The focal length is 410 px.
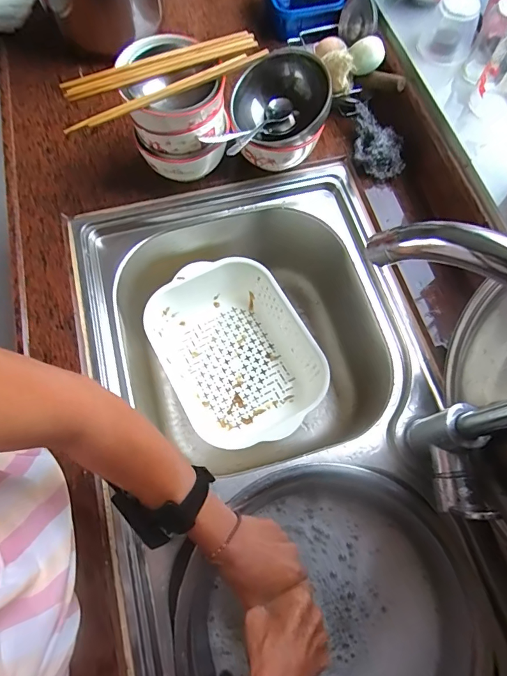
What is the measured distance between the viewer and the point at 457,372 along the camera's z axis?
0.456m

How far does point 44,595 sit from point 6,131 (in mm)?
664

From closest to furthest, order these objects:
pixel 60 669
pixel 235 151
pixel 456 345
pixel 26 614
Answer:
pixel 26 614
pixel 60 669
pixel 456 345
pixel 235 151

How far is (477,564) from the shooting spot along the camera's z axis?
1.589ft

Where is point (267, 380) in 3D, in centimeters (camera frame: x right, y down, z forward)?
(2.4, 7.4, 72.1)

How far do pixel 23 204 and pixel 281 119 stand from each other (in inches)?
15.35

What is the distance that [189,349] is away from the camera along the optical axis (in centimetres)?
74.3

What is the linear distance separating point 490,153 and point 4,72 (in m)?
0.769

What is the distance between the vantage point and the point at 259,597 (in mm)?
415

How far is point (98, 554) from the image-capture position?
431 millimetres

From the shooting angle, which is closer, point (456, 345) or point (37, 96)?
point (456, 345)

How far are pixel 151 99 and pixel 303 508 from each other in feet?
1.734

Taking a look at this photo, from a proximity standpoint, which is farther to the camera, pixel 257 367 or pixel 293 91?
pixel 257 367

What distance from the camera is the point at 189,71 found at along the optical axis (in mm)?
493

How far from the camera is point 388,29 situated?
0.622 meters

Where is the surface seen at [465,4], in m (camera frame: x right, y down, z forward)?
(0.281, -0.441, 0.548)

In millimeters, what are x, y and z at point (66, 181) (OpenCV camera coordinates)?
(-280, -233, 619)

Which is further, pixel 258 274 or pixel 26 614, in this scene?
pixel 258 274

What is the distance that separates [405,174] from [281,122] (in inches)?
7.73

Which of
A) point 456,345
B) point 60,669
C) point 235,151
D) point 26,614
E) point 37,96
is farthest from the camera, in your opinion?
point 37,96

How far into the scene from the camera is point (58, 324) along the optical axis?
51.8cm

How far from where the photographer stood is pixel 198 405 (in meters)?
0.696

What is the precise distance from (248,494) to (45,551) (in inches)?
8.53
